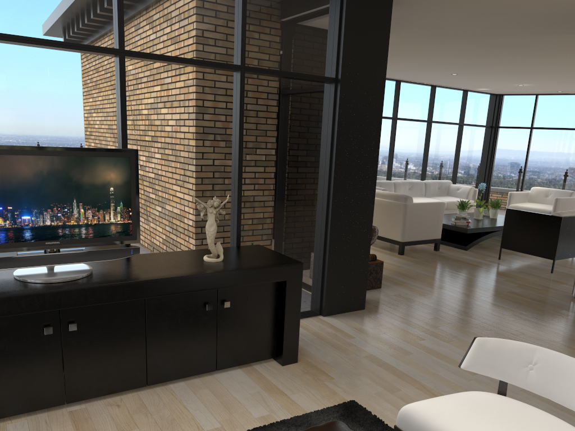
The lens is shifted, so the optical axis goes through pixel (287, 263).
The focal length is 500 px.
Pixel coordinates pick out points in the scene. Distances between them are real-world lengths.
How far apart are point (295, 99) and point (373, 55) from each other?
79cm

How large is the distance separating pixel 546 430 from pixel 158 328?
2.10 meters

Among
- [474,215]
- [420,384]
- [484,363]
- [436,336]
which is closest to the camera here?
[484,363]

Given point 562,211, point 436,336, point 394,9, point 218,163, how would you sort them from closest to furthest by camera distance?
point 218,163 < point 436,336 < point 394,9 < point 562,211

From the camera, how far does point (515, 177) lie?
1123cm

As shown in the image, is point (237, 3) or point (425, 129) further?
point (425, 129)

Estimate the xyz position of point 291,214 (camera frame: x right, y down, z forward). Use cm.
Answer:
(4, -41, 417)

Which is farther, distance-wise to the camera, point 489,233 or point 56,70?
point 489,233

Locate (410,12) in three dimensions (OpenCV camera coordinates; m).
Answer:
(1.14, -2.31, 4.57)

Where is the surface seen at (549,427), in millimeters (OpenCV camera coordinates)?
(1082, 682, 2047)

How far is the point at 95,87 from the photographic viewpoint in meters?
3.15

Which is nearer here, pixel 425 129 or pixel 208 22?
pixel 208 22

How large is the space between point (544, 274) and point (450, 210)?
3.51 m

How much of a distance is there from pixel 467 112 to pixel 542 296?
6.50 m

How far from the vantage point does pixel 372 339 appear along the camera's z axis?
4.04 m

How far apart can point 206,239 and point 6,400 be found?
172 cm

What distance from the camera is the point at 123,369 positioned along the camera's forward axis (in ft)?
9.66

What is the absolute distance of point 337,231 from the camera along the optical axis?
4.35 m

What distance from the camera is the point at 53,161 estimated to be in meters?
2.68

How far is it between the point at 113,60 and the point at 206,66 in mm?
619

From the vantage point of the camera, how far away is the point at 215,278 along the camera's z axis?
3.03m

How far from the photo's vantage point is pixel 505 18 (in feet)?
15.2

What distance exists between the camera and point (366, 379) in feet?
11.0
